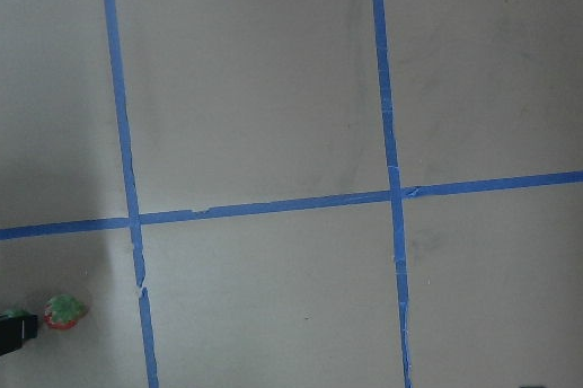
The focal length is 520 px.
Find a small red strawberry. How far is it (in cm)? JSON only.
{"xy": [63, 310], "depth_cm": 46.9}
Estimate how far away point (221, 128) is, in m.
0.48
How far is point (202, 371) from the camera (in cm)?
49.7
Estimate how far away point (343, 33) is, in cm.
47.2
